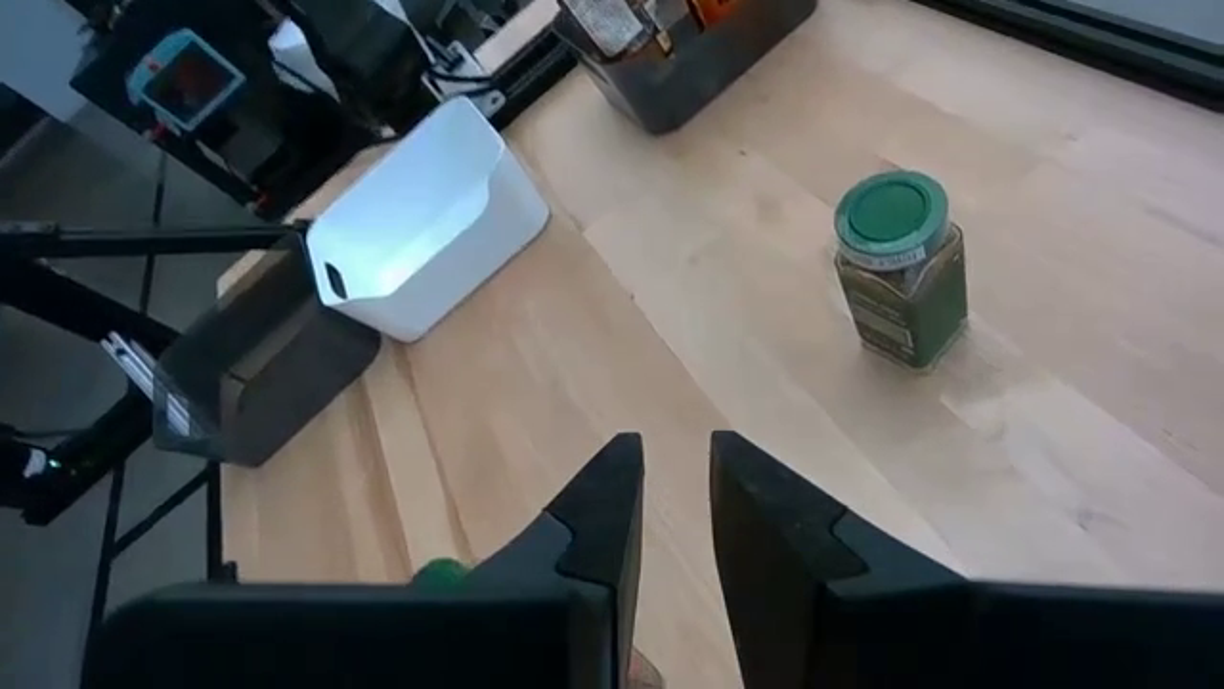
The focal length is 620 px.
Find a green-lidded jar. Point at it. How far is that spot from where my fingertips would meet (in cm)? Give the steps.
Where the fingertips would meet: pixel (674, 455), depth ~ 10.9 cm
Green-lidded jar: pixel (899, 236), depth ~ 25.0 cm
Ahead = object depth - fingertip depth = 25.0 - 10.9 = 14.1 cm
Right of the fingertips ~ 10.5 cm
Down from the fingertips ~ -6.4 cm
Straight-line distance = sqrt(ahead**2 + right**2 + down**2) = sqrt(14.1**2 + 10.5**2 + (-6.4)**2) = 18.7 cm
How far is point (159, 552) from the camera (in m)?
2.05
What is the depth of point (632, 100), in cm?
49.0
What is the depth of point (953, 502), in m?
0.29
